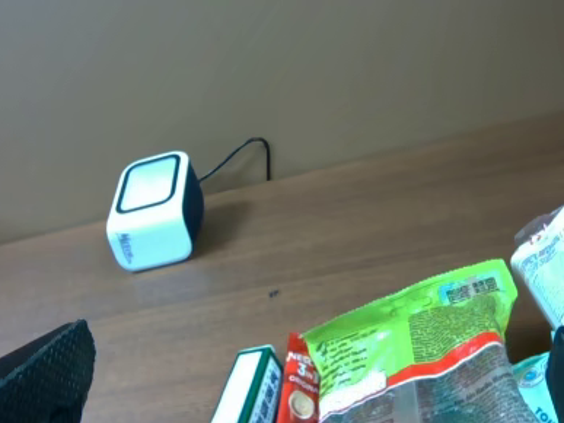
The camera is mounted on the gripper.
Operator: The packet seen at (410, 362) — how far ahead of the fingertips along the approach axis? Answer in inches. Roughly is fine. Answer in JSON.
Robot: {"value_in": 5}
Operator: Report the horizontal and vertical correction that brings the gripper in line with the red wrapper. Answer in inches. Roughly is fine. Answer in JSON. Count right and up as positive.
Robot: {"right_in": -1, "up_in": -7}
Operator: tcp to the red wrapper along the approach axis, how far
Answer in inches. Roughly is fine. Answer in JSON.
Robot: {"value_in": 5}
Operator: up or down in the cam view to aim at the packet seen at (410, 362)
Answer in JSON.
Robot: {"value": "down"}
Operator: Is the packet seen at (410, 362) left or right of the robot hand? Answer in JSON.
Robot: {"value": "right"}
